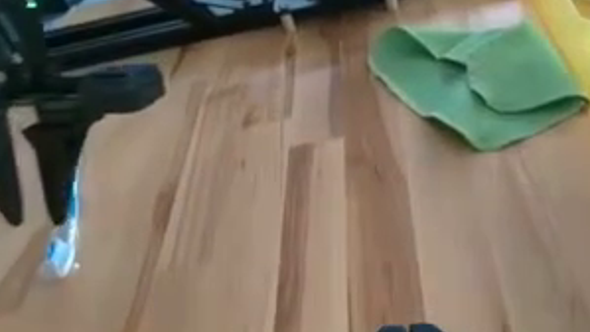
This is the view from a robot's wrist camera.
**How far is the spot at pixel (478,159) located from the spot at pixel (587,83) (millimetres)?**
98

**From this vantage point, how far off is the spot at pixel (478,159) (millimetres)?**
434

**I'd like the distance from the camera to the spot at pixel (188,301). In millimetres, please.**
405

